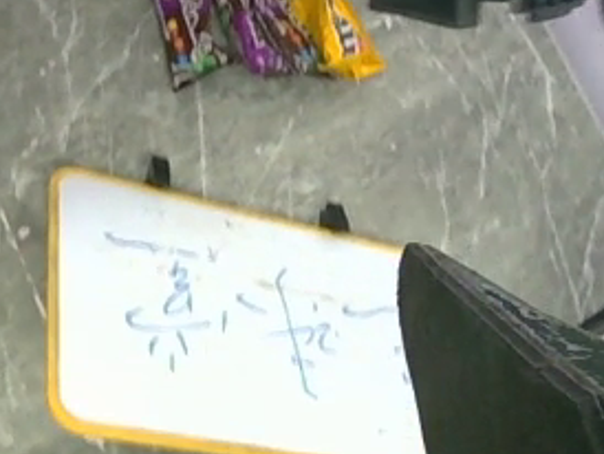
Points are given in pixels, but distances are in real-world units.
The Euclidean distance from the spot at pixel <400, 397> to the spot at pixel <272, 71> measures 11 inches.
The spot at pixel <311, 210> sits 27 inches from the camera.
The camera sees the spot at pixel <444, 303> at a depth of 5 inches.
